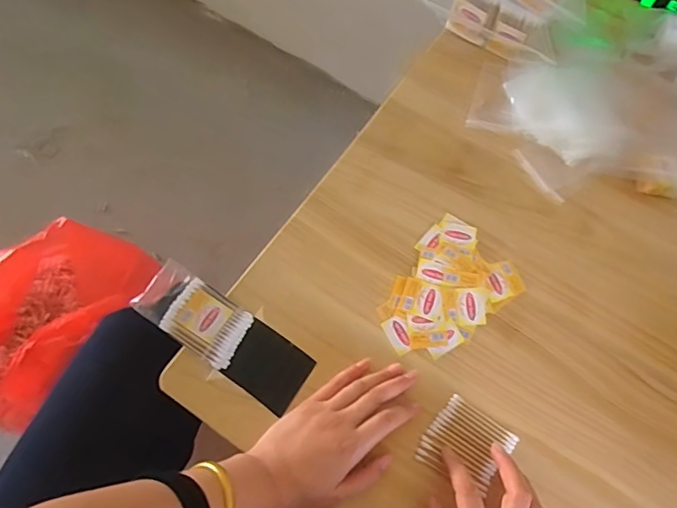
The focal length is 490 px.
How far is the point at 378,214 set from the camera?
555 mm

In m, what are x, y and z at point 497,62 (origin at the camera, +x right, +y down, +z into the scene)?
(0.203, -0.245, 0.616)

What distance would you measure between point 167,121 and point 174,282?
898 millimetres

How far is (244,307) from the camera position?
0.51 m

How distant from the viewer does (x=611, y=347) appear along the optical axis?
0.49m

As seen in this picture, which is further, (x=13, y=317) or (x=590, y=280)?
(x=13, y=317)

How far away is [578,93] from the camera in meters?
0.58

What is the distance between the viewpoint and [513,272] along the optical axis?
0.52m

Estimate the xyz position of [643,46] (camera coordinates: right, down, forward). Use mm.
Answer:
(385, -262, 597)

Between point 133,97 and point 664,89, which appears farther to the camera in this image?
point 133,97

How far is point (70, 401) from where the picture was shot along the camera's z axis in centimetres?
51.0

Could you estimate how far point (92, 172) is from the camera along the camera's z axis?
114.7 centimetres

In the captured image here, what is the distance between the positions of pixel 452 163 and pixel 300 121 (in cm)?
87.3

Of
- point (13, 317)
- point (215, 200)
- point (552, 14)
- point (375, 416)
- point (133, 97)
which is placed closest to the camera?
point (375, 416)

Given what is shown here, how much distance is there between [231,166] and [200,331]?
0.98 meters

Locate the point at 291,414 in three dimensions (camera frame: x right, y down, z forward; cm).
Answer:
(-4.3, 14.9, 46.0)

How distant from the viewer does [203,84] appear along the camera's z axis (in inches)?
53.72

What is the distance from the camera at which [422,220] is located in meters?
0.55

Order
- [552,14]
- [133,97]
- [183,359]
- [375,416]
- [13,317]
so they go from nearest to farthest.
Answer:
[375,416]
[183,359]
[552,14]
[13,317]
[133,97]

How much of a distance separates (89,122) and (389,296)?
930 mm

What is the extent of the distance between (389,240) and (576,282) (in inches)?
8.24

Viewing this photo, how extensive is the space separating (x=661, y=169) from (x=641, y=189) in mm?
32

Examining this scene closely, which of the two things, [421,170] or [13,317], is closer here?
[421,170]
